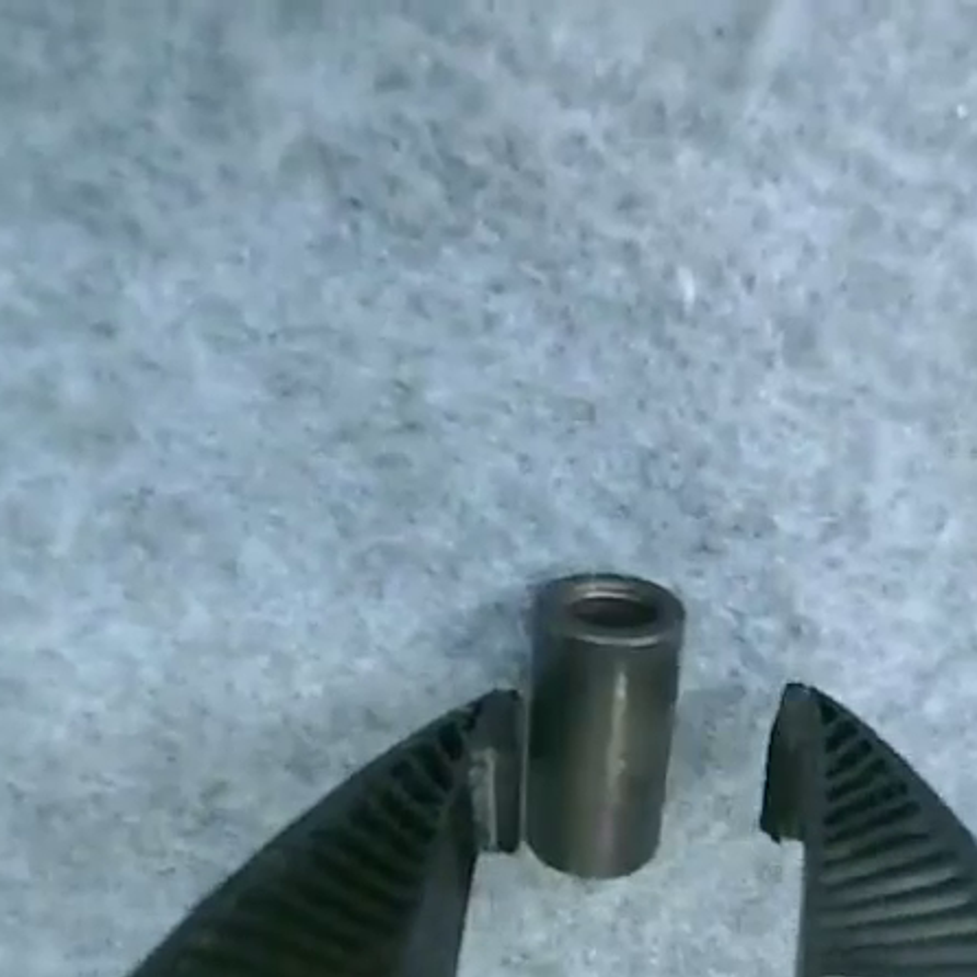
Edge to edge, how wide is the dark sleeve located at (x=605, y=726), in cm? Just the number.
1.6
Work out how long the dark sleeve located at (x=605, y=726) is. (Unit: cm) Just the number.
3.4
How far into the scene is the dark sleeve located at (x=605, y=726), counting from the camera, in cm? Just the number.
10.6
